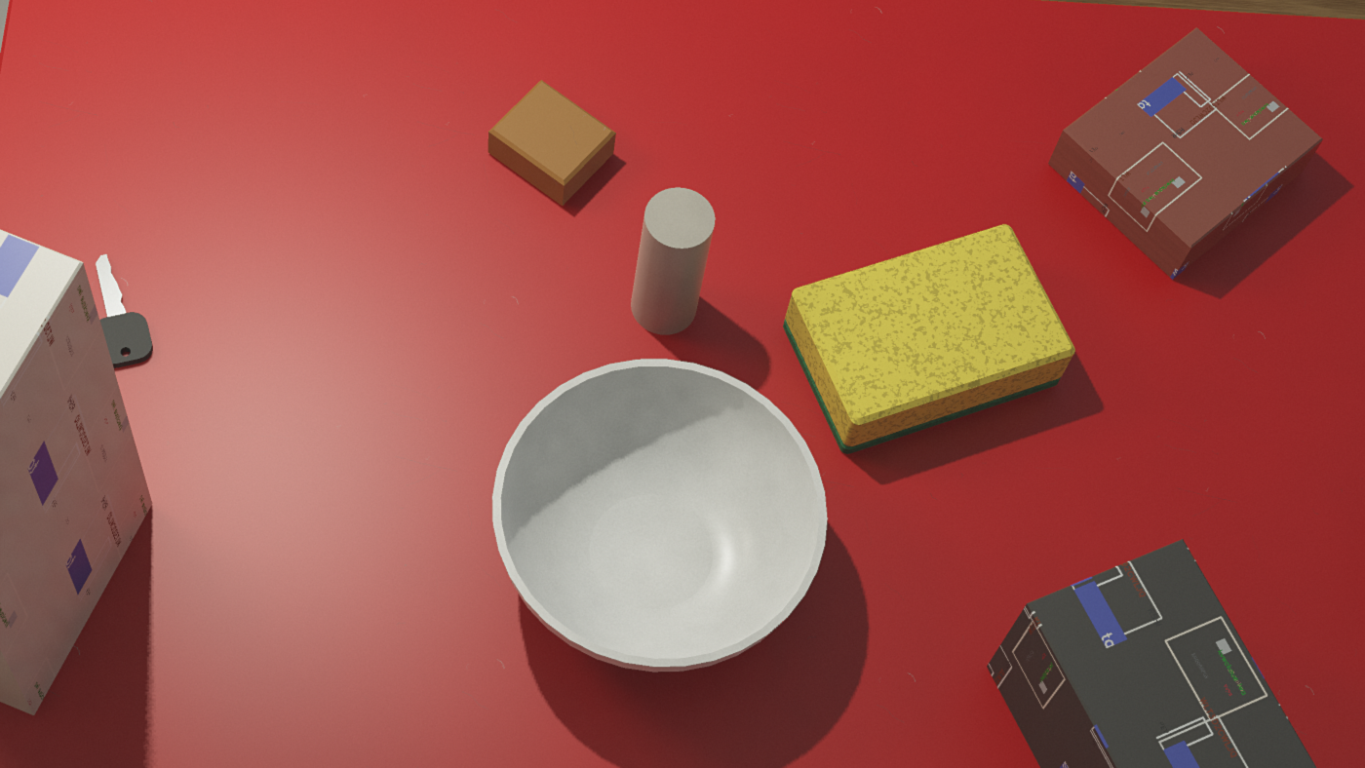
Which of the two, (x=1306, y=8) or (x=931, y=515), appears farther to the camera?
(x=1306, y=8)

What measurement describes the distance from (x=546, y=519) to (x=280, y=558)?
0.331 feet

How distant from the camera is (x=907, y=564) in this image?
0.856 m

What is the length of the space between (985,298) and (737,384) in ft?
0.376

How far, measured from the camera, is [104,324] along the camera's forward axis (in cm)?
86.5

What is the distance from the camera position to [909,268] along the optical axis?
882 mm

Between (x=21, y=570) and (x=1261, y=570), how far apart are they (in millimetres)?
466

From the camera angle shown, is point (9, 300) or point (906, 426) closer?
point (9, 300)

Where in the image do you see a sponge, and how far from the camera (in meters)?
(926,338), 0.868 meters

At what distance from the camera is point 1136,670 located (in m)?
0.773

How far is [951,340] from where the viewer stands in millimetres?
869

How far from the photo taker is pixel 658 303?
0.870m

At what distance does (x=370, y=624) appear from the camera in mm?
824

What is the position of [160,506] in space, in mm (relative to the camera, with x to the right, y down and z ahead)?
(-197, 46, 837)

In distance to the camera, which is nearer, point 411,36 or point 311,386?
point 311,386

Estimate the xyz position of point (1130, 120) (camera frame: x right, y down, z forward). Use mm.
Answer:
(188, -110, 928)

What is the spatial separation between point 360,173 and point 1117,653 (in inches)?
14.33

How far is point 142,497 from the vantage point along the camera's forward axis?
2.698 ft

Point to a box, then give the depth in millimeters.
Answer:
(1184,152), 923 millimeters
